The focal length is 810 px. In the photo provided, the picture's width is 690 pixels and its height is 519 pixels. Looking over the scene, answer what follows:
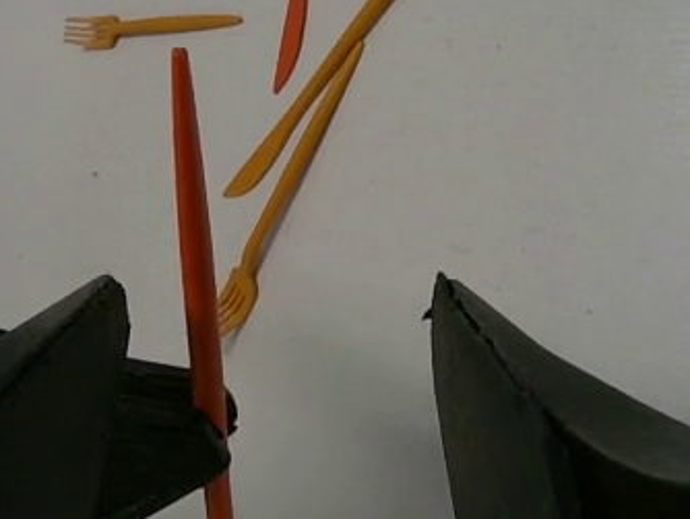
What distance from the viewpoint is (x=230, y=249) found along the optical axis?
0.437 m

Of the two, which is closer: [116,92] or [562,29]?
[562,29]

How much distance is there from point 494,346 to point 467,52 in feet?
0.807

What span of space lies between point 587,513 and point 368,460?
30.0cm

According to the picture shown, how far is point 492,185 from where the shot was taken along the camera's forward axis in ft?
1.062

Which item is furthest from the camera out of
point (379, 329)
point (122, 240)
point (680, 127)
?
point (122, 240)

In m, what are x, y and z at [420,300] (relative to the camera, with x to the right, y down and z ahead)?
(0.032, 0.017, 0.347)

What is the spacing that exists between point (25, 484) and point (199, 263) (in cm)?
6.1

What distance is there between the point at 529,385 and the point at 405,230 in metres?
0.259

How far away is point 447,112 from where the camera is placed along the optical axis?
0.340 m

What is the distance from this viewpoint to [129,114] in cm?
51.5

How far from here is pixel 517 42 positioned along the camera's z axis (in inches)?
12.53

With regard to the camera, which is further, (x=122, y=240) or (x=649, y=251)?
(x=122, y=240)

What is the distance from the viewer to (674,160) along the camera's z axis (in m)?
0.274

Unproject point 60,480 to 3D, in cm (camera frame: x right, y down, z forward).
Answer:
(-3.9, 3.0, 11.2)

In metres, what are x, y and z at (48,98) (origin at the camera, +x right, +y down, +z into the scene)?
(-0.224, -0.122, 0.595)

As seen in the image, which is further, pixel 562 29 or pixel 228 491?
pixel 562 29

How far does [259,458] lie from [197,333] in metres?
0.272

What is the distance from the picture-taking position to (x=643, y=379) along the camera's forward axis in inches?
11.02

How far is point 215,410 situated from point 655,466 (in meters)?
0.109

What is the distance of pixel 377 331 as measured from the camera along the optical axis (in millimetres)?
363

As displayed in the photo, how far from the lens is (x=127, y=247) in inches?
20.03

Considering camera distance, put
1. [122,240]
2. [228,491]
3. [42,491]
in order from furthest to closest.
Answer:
[122,240]
[228,491]
[42,491]
